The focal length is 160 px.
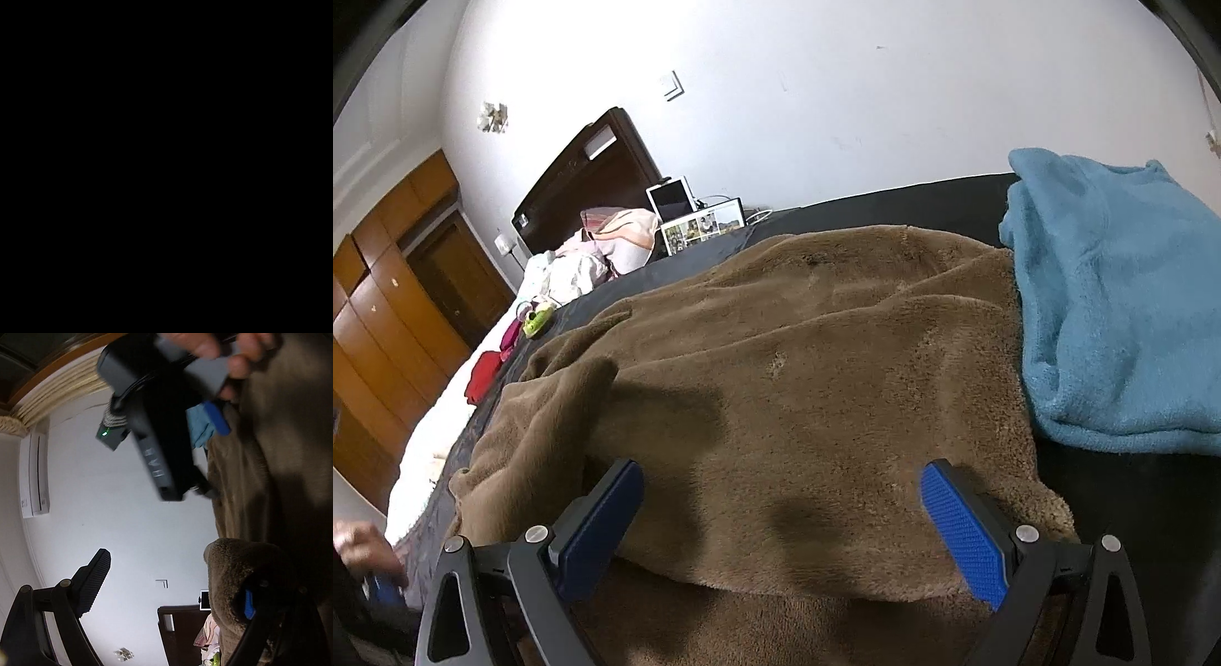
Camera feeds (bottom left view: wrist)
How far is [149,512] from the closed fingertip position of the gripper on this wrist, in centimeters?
97.7

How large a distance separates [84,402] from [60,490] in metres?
0.86

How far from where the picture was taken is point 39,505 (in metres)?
1.15

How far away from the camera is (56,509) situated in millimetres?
1236

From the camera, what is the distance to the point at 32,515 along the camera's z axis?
1072 mm

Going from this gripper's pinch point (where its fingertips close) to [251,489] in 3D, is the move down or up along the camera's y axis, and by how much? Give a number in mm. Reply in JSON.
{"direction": "up", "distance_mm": 53}

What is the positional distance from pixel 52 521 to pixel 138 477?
1002mm

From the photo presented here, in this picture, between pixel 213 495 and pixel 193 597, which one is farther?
pixel 193 597

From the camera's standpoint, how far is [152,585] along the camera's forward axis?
1130mm

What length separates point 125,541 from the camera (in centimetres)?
114.1

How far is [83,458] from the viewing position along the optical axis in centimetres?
115.0

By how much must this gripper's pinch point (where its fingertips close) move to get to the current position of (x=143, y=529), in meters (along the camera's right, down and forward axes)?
(-0.164, 0.173, 0.983)

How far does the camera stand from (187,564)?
1073mm

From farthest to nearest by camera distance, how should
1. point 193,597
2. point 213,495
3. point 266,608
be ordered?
point 193,597 → point 213,495 → point 266,608

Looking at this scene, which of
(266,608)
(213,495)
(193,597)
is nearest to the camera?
(266,608)

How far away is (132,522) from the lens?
1121 mm

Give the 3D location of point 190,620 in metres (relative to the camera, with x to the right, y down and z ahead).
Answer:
(0.215, 1.043, 1.057)

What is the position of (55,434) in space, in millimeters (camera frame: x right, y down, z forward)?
(-1098, -667, 1185)

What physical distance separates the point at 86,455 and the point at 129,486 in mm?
477

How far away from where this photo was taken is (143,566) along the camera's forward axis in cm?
113.0

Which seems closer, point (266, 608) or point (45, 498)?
point (266, 608)

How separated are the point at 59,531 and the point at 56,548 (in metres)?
0.22

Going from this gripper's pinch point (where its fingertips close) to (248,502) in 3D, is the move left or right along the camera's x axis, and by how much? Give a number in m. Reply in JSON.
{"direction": "right", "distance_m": 0.095}

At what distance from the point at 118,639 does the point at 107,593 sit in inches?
31.54

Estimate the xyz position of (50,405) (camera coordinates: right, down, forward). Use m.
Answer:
(-1.135, -0.966, 1.029)

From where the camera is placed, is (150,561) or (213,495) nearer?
(213,495)

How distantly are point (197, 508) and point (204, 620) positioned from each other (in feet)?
3.24
